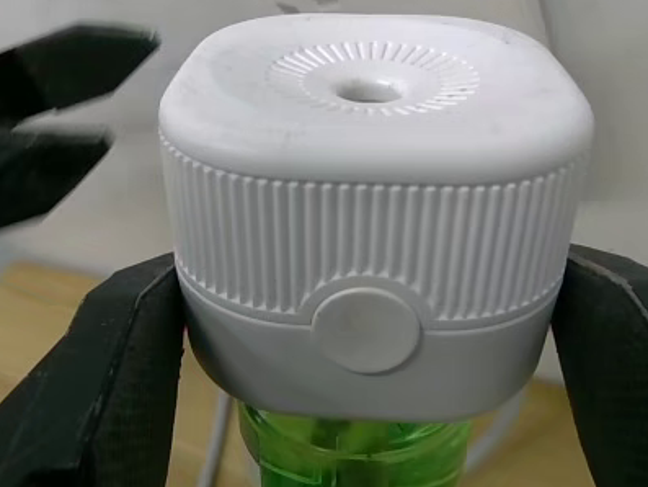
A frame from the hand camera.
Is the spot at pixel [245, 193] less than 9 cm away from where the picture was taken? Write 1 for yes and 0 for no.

1

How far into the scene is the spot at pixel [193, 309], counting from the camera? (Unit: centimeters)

~8.9 cm

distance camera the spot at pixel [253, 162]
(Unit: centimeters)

~7.2 cm

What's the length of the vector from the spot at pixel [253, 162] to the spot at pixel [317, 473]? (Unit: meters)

~0.052 m

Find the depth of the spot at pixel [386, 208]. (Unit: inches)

~2.9 in

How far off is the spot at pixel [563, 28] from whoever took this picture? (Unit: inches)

~7.9 in

